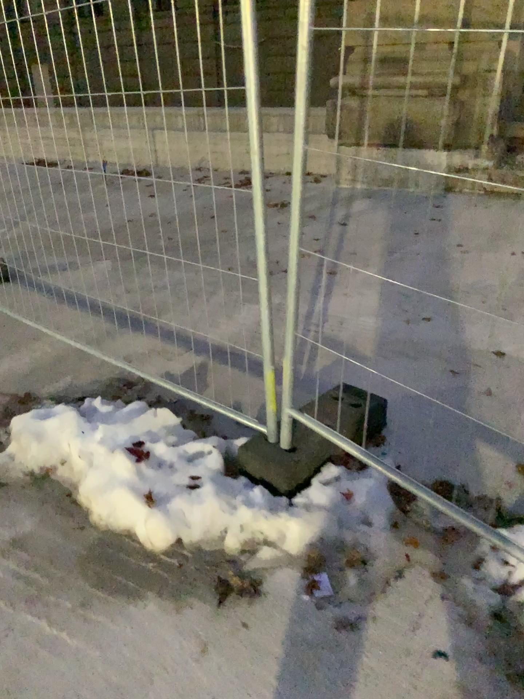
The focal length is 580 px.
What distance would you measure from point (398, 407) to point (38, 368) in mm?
1906

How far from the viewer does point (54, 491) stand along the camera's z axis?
2189 mm

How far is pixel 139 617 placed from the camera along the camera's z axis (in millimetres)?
1644

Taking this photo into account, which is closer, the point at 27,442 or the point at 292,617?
the point at 292,617

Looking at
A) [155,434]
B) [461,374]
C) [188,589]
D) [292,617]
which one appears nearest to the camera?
[292,617]

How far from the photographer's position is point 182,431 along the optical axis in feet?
7.75

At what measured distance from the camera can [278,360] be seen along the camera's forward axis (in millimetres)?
2010

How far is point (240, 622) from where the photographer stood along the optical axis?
5.30ft

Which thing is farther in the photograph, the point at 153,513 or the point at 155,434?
the point at 155,434

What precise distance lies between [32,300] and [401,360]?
6.89ft

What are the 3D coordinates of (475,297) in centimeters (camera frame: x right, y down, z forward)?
(137, -28, 369)

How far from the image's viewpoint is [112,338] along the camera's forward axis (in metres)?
2.94

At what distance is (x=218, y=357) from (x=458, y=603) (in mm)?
1769

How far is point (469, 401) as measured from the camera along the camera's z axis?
8.78ft

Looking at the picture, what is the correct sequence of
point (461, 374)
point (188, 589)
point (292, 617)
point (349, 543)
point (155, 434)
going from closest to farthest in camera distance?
point (292, 617) → point (188, 589) → point (349, 543) → point (155, 434) → point (461, 374)

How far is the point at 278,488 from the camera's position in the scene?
2.06 metres

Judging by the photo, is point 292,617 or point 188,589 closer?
point 292,617

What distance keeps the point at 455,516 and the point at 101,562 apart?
1103 mm

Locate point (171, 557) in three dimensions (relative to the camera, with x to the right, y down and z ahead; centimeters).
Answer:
(-28, 69, 184)

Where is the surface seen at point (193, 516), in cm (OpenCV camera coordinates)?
(-22, 58, 193)

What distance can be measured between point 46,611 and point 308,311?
2.44m

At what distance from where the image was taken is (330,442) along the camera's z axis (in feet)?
6.69

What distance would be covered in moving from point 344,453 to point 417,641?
79 centimetres
